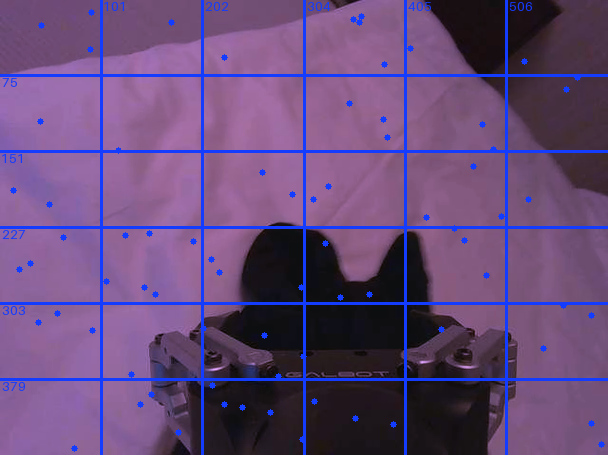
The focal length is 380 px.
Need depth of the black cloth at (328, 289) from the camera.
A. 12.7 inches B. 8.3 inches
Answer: A.
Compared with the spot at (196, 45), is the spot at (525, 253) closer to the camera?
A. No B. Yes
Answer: A.
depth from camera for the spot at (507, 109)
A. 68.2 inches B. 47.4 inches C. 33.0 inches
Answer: B.
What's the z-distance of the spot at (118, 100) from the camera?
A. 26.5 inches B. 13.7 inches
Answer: B.
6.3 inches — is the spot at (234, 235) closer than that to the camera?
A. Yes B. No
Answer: B.
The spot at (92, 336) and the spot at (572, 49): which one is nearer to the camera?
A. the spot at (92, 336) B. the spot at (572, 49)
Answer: A.
